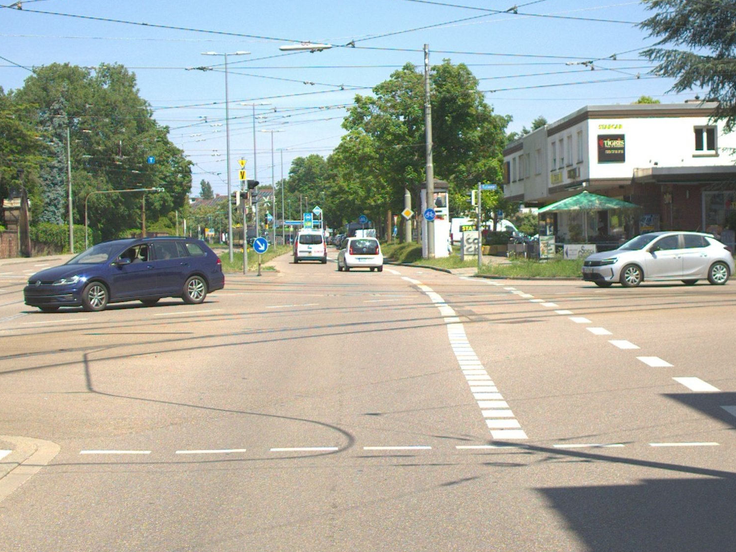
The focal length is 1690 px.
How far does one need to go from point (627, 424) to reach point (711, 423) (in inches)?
26.1

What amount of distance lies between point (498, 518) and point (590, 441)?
10.6 feet

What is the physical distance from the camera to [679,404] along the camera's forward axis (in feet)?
48.2

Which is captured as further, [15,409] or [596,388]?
[596,388]

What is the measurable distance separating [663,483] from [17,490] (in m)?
3.93

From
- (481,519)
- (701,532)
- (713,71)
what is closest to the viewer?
(701,532)

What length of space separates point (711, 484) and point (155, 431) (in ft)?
15.6

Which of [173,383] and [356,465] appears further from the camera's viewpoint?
[173,383]

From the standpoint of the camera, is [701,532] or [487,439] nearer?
[701,532]

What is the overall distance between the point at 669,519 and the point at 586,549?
101 centimetres

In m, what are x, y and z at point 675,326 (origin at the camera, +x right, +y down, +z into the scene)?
(4.68, 0.76, 25.78)

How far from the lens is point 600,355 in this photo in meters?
20.3

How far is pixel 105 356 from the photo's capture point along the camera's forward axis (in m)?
20.8

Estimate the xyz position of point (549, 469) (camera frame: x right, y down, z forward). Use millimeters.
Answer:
(1171, 1236, 10914)

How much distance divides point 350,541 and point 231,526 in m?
0.80

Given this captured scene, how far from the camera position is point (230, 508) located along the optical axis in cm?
959

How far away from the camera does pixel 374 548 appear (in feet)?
27.6

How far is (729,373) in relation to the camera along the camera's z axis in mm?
17767

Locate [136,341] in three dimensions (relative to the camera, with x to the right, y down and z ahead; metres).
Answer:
(-3.27, 0.92, 23.95)

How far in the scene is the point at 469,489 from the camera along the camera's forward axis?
10244 mm

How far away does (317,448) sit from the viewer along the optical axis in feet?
39.4

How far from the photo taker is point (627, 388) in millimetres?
16281

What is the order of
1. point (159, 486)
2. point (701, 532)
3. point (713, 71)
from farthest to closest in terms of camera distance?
point (713, 71), point (159, 486), point (701, 532)
